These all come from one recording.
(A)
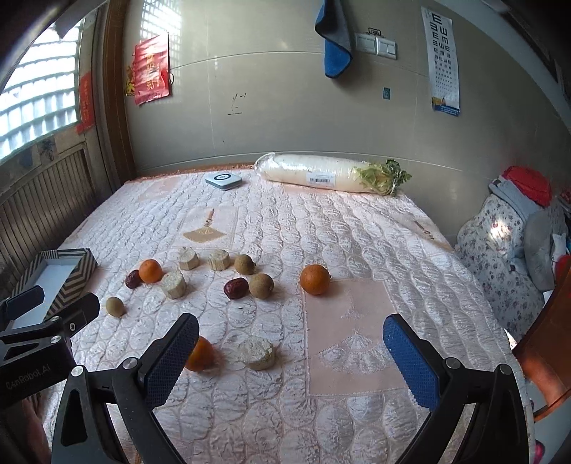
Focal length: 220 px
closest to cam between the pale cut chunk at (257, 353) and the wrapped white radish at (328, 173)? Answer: I'd say the pale cut chunk.
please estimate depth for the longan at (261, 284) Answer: Close to 8.9 in.
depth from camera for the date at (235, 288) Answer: Around 9.2 in.
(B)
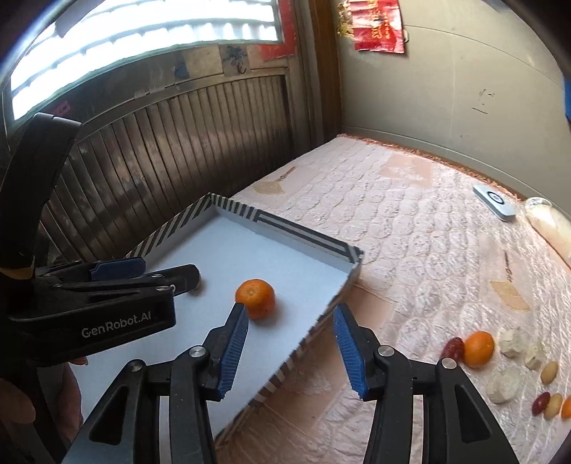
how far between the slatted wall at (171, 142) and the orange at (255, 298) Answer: About 13.2 in, straight-line.
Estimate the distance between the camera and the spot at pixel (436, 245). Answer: The depth is 8.7 in.
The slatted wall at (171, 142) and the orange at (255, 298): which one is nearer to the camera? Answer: The orange sits closer.
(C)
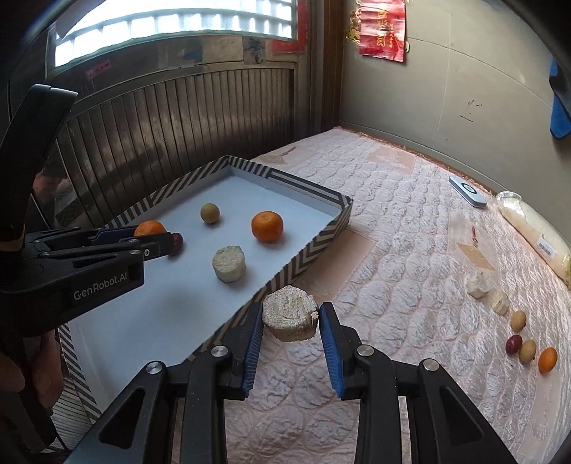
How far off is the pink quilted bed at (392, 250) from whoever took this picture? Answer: Somewhere near 9.3 in.
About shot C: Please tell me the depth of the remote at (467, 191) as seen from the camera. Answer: It's about 13.0 in away.
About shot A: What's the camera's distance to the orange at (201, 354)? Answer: It's about 6.4 in away.
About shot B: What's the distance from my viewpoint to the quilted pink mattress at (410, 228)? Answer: The quilted pink mattress at (410, 228) sits about 9.7 in away.
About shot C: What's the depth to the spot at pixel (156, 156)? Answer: Roughly 13.4 in from the viewpoint.
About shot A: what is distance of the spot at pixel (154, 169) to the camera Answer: It's roughly 29.5 in from the lens.
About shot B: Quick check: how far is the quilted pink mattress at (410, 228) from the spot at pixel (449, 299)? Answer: 4.3 in
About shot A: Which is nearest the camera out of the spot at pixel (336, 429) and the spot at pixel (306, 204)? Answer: Looks like the spot at pixel (336, 429).
